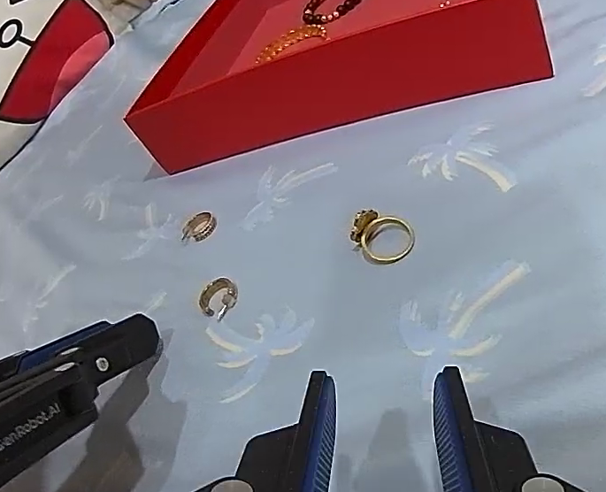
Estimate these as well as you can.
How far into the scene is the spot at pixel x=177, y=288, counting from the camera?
0.258 m
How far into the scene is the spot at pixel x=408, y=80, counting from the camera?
0.256 m
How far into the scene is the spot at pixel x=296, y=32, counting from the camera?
0.396 m
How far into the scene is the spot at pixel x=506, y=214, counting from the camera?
0.192 m
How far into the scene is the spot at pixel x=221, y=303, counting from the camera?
0.235 m
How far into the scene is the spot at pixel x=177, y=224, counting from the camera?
0.298 m
